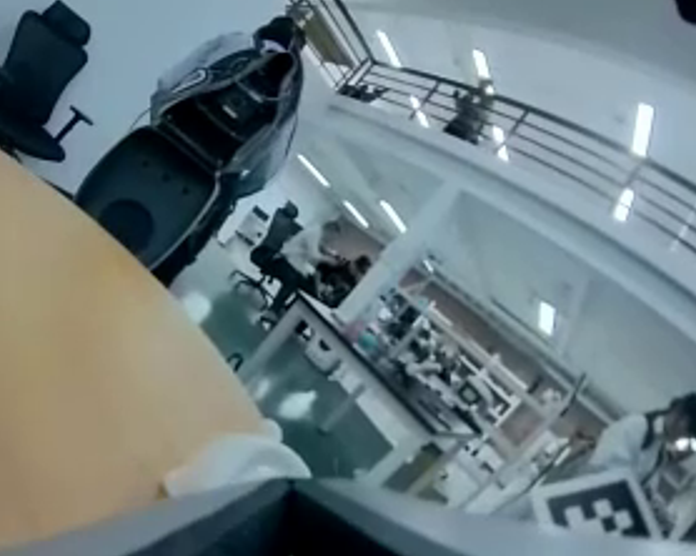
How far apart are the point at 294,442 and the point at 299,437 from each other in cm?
8.8

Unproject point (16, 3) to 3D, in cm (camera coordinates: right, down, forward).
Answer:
(-163.4, -149.4, 124.1)

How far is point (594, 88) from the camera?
4527 millimetres

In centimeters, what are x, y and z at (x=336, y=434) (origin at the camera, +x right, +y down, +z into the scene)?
(-5.2, 105.2, 242.3)

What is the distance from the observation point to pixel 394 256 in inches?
140.18

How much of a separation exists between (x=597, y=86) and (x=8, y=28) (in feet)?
20.081

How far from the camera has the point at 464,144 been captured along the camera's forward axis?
3.357 metres

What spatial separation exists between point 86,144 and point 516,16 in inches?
180.56

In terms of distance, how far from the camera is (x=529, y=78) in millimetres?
5197

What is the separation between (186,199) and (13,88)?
4.825ft

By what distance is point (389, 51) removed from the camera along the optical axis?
21.712 ft

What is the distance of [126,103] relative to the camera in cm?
198.6

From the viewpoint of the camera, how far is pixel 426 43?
5.955 metres

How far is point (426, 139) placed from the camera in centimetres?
356.9

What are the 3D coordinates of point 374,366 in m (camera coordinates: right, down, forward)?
(0.097, 0.311, 1.314)

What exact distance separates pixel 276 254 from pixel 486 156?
6.778ft

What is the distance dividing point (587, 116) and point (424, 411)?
563.7 centimetres

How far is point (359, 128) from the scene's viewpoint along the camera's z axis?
4159mm
